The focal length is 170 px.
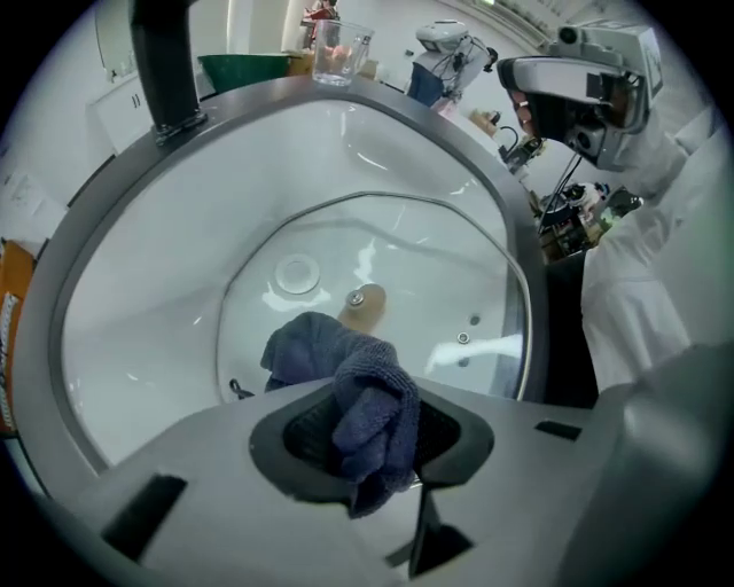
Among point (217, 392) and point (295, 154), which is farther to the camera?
point (295, 154)

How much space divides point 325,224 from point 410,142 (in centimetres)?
18.0

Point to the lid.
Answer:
(459, 287)

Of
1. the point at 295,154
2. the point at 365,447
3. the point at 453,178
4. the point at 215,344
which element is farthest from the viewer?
the point at 453,178

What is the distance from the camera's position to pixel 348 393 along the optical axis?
84 mm

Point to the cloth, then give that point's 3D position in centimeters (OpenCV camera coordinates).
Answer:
[368,401], at (0.2, 5.5, 7.8)

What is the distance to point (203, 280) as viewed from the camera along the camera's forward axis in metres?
0.146

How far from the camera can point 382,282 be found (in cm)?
24.4

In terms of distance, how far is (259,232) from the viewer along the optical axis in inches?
7.82

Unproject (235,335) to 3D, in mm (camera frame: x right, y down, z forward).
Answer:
(-147, 49, 169)

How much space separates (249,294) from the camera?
19.4 centimetres

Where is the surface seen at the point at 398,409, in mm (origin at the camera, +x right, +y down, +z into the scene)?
(17, 58, 75)

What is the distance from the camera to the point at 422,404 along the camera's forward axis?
0.246 ft

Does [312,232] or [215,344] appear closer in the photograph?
[215,344]

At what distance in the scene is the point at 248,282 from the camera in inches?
7.76

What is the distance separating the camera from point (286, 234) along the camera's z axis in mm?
232

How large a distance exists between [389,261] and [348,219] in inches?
3.75

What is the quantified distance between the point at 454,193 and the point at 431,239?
0.281 ft

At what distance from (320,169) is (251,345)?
10.31 inches
